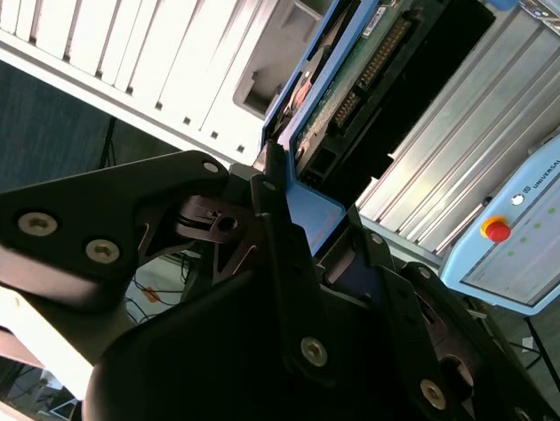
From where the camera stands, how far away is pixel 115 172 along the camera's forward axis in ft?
0.30

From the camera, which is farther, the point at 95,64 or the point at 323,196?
the point at 95,64

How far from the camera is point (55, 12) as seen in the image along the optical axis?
0.40m

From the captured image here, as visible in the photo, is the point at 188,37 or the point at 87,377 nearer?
the point at 87,377

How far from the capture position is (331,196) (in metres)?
0.14

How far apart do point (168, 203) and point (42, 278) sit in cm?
3.7

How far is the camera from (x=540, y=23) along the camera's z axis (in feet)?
1.32

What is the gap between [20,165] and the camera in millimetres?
1393

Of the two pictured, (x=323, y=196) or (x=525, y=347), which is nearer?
(x=323, y=196)

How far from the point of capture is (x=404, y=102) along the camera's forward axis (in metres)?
0.12

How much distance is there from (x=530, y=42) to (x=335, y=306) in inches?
19.09

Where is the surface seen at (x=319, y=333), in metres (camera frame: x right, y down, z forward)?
(0.008, 0.025, 0.072)

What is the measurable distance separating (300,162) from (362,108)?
0.03m

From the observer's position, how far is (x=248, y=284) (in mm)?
82

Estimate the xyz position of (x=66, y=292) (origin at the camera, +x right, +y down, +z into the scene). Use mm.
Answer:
(-40, 15, 66)

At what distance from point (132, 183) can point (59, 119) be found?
4.836 feet

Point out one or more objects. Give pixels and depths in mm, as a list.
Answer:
- disk (351, 81): 126 mm

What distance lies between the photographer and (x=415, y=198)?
1.721 feet
